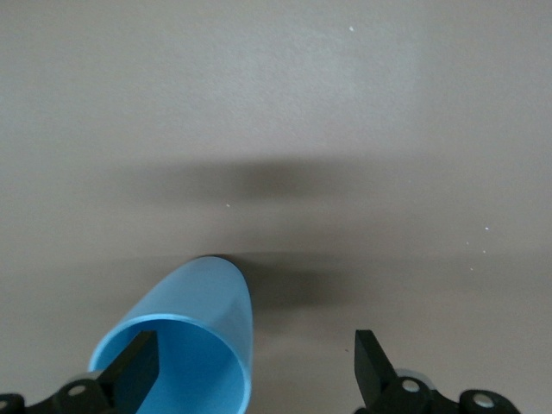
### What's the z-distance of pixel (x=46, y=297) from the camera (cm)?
The distance between the lens and pixel (x=46, y=297) is 27.1 centimetres.

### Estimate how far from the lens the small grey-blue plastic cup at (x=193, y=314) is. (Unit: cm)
Looking through the camera, the small grey-blue plastic cup at (x=193, y=314) is about 16.4 centimetres away.

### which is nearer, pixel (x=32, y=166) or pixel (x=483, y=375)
For pixel (x=32, y=166) versus pixel (x=483, y=375), closer to the camera is pixel (x=32, y=166).

